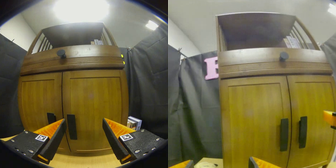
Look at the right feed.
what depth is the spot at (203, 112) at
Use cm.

Looks like 108.4 centimetres.

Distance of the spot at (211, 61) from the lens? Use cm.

Approximately 131.8 centimetres.

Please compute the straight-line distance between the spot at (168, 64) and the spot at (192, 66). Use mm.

About 295 millimetres.

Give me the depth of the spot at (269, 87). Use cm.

About 50.4 centimetres from the camera.

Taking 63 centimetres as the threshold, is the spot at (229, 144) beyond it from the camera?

No

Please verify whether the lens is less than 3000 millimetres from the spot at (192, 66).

Yes

